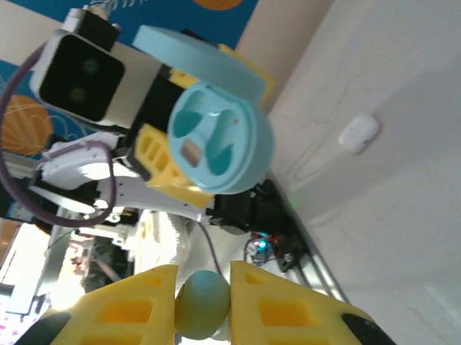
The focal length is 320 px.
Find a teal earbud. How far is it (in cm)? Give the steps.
Location: (203, 304)
Endpoints: (202, 270), (202, 338)
Apparent size = 338 - 270 = 68 px
Actual size ≈ 1.7 cm
Depth = focal length × actual size / apparent size = 320 × 1.7 / 68 = 8.0 cm
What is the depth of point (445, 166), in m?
0.351
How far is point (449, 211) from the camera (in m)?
0.335
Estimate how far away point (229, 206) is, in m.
0.531
